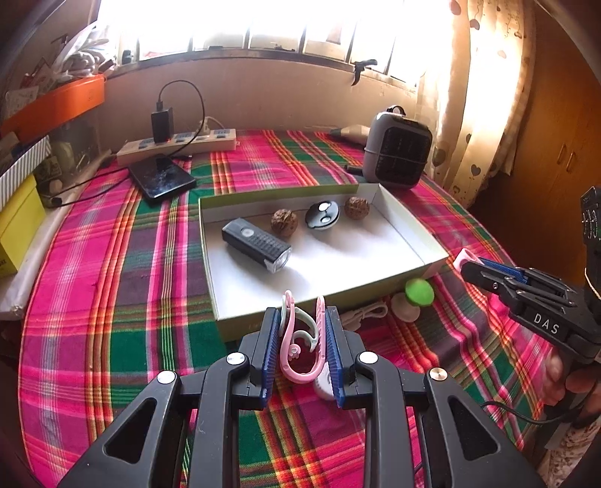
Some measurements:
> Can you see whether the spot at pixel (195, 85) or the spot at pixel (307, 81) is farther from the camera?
The spot at pixel (307, 81).
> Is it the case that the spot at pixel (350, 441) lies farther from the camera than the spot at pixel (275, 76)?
No.
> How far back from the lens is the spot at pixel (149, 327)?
Approximately 0.156m.
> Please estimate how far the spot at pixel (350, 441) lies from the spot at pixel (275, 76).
Approximately 0.680m.
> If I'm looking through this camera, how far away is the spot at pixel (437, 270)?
Approximately 0.236m.
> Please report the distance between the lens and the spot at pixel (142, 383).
Approximately 0.123m.
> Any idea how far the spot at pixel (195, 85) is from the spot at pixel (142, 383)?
Approximately 0.598m.
